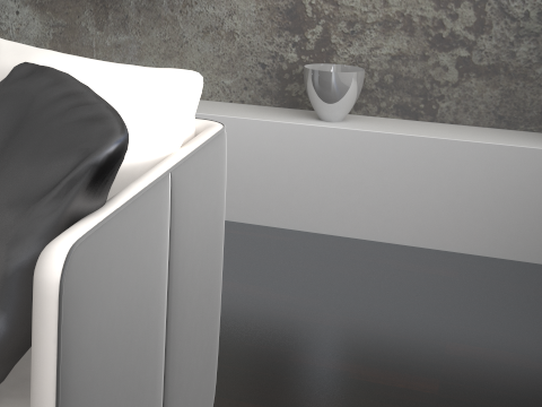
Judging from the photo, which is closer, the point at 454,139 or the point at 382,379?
the point at 382,379

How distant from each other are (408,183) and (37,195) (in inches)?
89.7

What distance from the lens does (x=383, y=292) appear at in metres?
3.10

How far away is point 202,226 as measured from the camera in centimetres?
187

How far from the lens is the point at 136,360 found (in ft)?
5.02

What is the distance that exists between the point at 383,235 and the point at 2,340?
2.36 metres

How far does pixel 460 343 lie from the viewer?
2.78m

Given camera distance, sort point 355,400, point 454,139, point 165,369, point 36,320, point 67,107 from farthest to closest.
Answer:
point 454,139, point 355,400, point 165,369, point 67,107, point 36,320

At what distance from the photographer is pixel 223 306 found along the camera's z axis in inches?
114

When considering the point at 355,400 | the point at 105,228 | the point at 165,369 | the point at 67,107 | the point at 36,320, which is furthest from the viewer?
the point at 355,400

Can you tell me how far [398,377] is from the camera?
254cm

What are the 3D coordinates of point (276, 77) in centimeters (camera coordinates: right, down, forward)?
(2, -48, 381)

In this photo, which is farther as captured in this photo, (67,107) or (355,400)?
(355,400)

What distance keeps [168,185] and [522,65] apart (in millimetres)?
2280

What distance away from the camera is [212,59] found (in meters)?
3.85

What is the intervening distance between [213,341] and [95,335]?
29.7 inches

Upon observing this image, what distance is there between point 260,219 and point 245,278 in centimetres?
58

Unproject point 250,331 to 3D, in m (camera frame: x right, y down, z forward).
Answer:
(-0.06, 0.34, 2.73)

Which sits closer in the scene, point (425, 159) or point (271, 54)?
point (425, 159)

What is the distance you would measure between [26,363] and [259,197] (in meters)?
2.14

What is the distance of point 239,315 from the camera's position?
2.83 m

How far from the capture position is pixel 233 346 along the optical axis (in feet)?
8.63

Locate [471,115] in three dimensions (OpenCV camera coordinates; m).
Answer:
(0.72, -0.32, 3.69)
